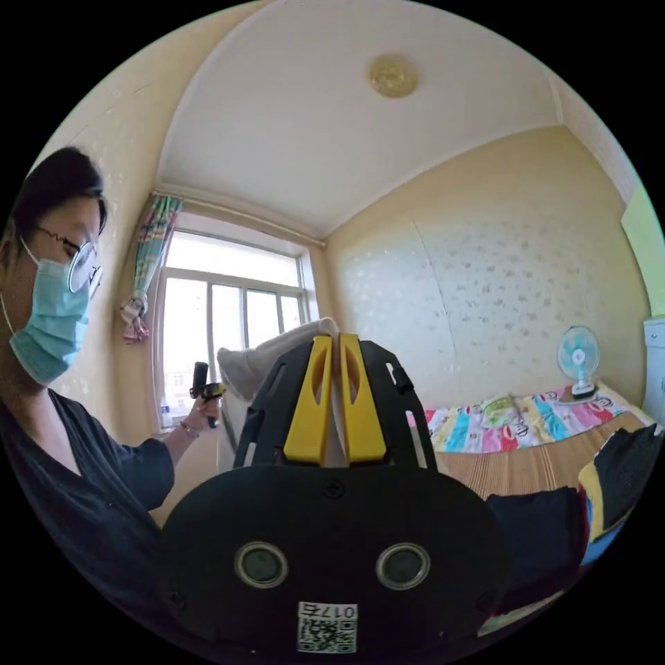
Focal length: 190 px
### What's the depth to the spot at pixel 352,271 (centimetres)? Answer in JSON.
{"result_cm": 239}

### Tell me the distance from the viewpoint to the spot at pixel 195,256. Answer in centimetres. Answer in JSON.
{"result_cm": 170}

### From this vantage point, how far off is the spot at pixel 213,453 (centimetres)? Answer in JSON.
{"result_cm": 117}

### What is the Euclidean distance between the spot at pixel 431,305 and the spot at pixel 180,370 (centimetres)? Answer in JSON.
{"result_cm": 235}

### does the spot at pixel 431,305 sit closer to the lens than the spot at pixel 350,328 does
Answer in JSON.
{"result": true}

